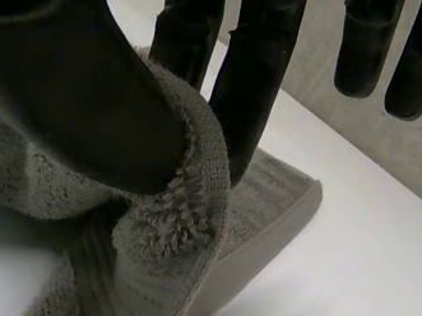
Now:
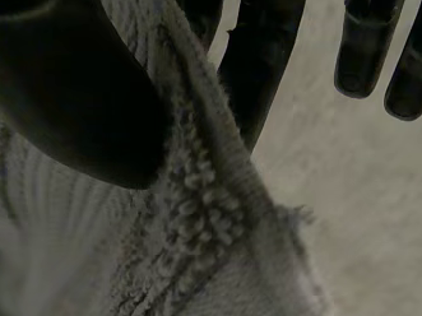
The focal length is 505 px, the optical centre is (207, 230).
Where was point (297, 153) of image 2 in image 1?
out of view
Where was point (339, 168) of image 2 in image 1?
out of view
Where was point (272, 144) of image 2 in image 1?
out of view
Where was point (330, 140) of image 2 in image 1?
out of view
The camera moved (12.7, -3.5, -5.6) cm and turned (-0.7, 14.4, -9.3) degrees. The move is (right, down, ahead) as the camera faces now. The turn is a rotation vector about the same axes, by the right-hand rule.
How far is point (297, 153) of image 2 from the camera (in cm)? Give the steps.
Same point in image 1: out of view, so can't triangulate
Depth ≈ 69.1 cm
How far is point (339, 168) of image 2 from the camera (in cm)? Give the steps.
Same point in image 1: out of view, so can't triangulate
Depth ≈ 67.1 cm
